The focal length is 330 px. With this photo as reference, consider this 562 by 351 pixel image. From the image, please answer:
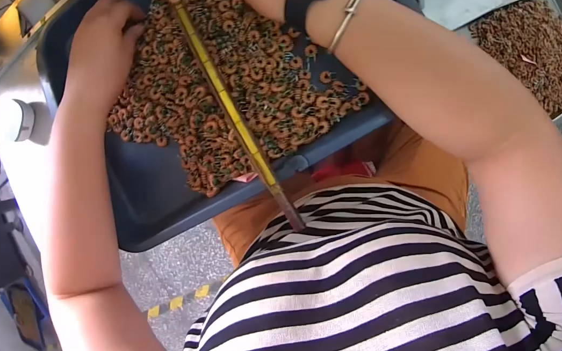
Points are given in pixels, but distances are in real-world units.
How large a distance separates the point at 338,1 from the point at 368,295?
0.669ft

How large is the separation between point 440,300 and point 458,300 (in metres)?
0.011

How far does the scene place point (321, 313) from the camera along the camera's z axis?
198 millimetres

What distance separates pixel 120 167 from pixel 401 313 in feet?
1.024

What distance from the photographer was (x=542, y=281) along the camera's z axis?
144 mm

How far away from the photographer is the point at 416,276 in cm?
18.9

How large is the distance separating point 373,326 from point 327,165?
0.827 m

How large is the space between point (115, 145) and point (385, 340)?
1.059 ft

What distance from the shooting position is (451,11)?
0.284 m

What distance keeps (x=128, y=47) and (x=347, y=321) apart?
295 mm

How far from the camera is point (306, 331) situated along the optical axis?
0.636 ft

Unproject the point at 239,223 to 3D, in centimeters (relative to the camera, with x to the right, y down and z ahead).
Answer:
(-6.7, 7.8, 52.8)

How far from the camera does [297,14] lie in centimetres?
22.7

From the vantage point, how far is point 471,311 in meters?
0.158

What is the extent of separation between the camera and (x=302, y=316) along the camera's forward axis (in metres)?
0.199

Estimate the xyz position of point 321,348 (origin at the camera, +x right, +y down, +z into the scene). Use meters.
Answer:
(0.022, 0.109, 0.184)

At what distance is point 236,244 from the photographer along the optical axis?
54.0cm

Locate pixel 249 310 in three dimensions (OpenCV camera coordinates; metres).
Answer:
(-0.023, 0.092, 0.210)
